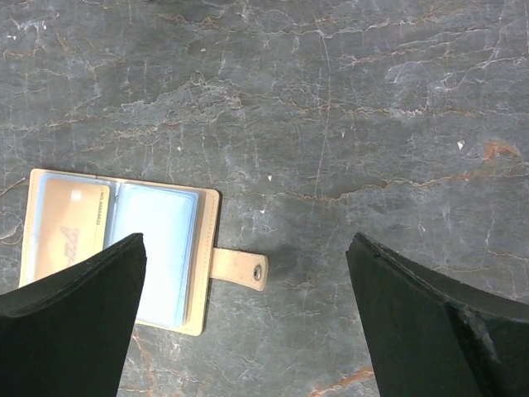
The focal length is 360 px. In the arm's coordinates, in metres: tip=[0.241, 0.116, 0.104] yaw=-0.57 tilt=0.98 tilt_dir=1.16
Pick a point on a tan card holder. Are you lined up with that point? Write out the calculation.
Tan card holder: pixel (240, 268)
Spot straight below the gripper: (280, 235)
Offset right in the picture ≈ -0.026 m
Offset up in the picture ≈ -0.022 m
Picture right, in the arm's axes = (cos(yaw), sin(yaw)) = (cos(-0.57), sin(-0.57)) = (0.842, -0.540)
Picture up, in the arm's axes = (-sin(yaw), cos(yaw)) = (0.540, 0.842)
Move = offset right × picture right + offset up × picture up = -0.026 × (0.842, -0.540) + (-0.022) × (0.540, 0.842) = (-0.034, -0.004) m
New position = tip + move = (0.241, 0.116) + (-0.034, -0.004) = (0.207, 0.112) m
Distance to move = √((-0.034)² + (-0.004)²) = 0.034 m
Lined up (within 0.02 m)? 0.034 ≥ 0.02, so no
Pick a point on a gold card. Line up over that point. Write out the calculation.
Gold card: pixel (75, 200)
Spot straight below the gripper: (280, 235)
Offset right in the picture ≈ -0.157 m
Offset up in the picture ≈ 0.026 m
Picture right, in the arm's axes = (cos(yaw), sin(yaw)) = (cos(-0.57), sin(-0.57)) = (0.842, -0.540)
Picture up, in the arm's axes = (-sin(yaw), cos(yaw)) = (0.540, 0.842)
Move = offset right × picture right + offset up × picture up = -0.157 × (0.842, -0.540) + 0.026 × (0.540, 0.842) = (-0.118, 0.107) m
New position = tip + move = (0.241, 0.116) + (-0.118, 0.107) = (0.123, 0.223) m
Distance to move = √((-0.118)² + 0.107²) = 0.159 m
Already lined up (within 0.02 m)? 0.159 ≥ 0.02, so no
